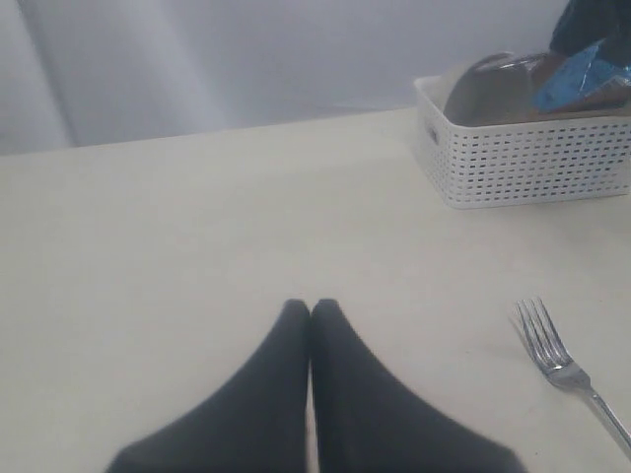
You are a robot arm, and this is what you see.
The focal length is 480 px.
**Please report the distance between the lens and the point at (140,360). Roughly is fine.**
The depth is 351 mm.

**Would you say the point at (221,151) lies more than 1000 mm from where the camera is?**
No.

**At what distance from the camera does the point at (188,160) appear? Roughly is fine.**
609 mm from the camera.

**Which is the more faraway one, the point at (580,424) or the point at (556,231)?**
The point at (556,231).

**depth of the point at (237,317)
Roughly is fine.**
About 378 mm.

